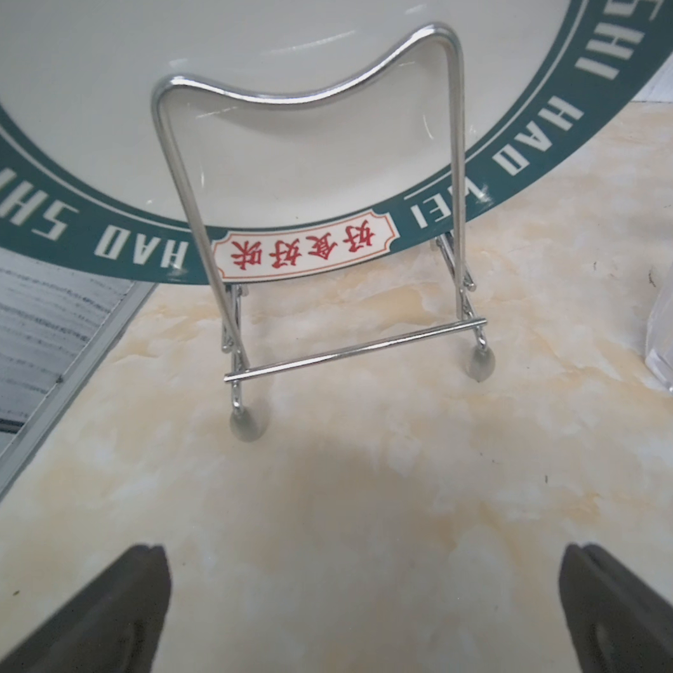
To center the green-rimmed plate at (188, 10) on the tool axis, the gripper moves 3.5 cm left and 10.1 cm up.
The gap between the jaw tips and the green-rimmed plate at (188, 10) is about 11.7 cm.
